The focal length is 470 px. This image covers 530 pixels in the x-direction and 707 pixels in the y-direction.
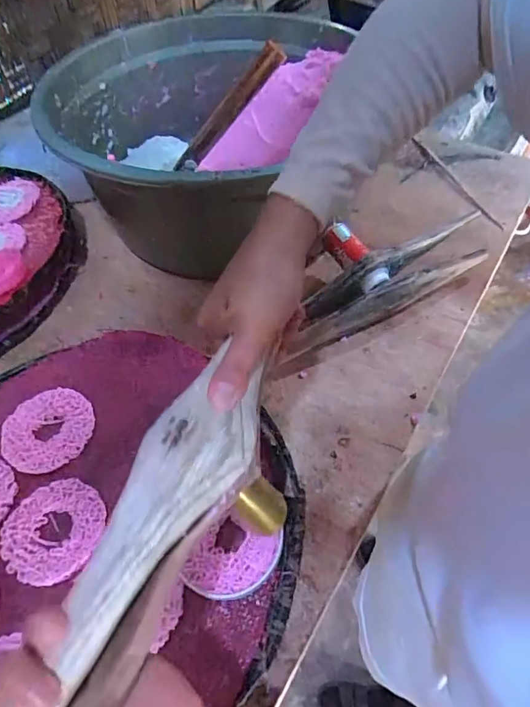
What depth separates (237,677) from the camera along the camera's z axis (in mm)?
326

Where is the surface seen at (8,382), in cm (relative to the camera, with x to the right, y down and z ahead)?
(-25.6, 2.7, 47.4)

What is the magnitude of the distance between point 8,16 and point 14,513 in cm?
83.4

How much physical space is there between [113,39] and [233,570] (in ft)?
2.108

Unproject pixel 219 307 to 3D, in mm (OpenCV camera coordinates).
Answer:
(-29, -30, 296)

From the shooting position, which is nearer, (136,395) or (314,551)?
(314,551)

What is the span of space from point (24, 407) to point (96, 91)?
1.382ft

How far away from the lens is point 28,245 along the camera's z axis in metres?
0.547

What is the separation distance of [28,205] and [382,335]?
467mm

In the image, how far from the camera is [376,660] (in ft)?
1.423

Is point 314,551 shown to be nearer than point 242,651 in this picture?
No

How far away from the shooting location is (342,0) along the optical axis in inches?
35.89

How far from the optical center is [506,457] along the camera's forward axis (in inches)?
10.06

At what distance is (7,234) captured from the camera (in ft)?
1.838

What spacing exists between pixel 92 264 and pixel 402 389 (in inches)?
15.82

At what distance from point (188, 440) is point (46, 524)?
21.0 cm

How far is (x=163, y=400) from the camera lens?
0.454 meters

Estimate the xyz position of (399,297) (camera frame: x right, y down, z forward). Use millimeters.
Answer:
(140, -59, 485)

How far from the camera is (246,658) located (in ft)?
1.093

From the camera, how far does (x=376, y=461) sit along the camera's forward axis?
0.426 meters

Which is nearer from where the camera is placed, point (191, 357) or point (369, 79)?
point (369, 79)

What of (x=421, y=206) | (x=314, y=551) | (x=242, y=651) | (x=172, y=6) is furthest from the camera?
(x=172, y=6)

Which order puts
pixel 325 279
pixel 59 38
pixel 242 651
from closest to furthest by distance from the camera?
pixel 242 651
pixel 325 279
pixel 59 38
